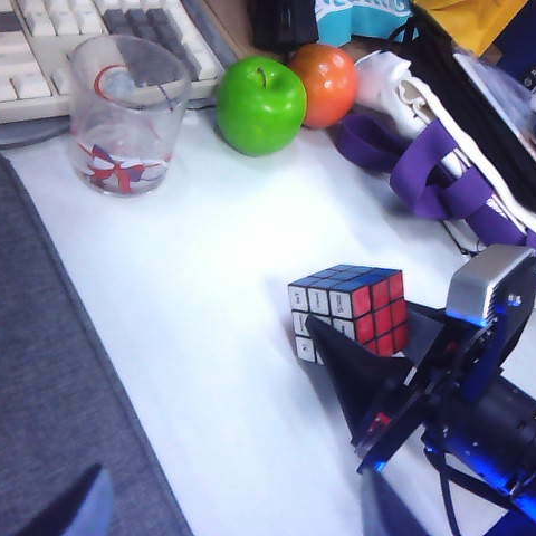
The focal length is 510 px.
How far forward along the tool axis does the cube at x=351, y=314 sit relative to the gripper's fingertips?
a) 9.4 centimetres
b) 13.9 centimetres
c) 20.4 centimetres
c)
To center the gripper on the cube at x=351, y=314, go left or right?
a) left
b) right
b)
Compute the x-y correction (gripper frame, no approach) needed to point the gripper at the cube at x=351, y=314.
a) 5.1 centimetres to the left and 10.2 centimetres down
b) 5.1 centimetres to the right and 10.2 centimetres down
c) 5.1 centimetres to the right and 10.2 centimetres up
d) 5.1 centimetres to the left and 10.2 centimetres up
b)
